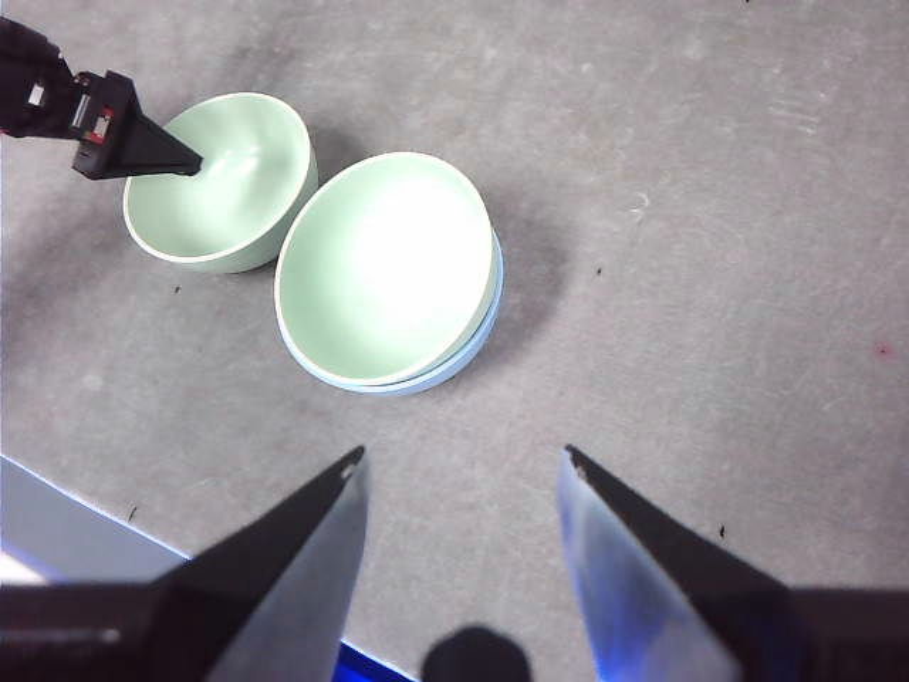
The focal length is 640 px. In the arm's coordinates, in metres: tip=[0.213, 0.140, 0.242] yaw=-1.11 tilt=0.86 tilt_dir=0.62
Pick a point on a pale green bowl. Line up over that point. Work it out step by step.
Pale green bowl: at (222, 219)
Spot straight below the gripper: (542, 589)
Gap right in the picture: about -0.225 m
Gap up in the picture: about 0.259 m
Picture right, in the arm's axes = (cos(yaw), sin(yaw)) = (cos(-1.11), sin(-1.11)) = (0.445, -0.896)
Picture up, in the arm's axes = (-sin(yaw), cos(yaw)) = (0.896, 0.445)
Move = gap right * picture right + gap up * picture up = -0.225 * (0.445, -0.896) + 0.259 * (0.896, 0.445) = (0.132, 0.317) m
Target = tip + move = (0.213, 0.140) + (0.132, 0.317) = (0.345, 0.457) m
Distance to move = sqrt(0.132^2 + 0.317^2) = 0.343 m
Lined up before the move (within 0.02 m)? 0.343 >= 0.02, so no
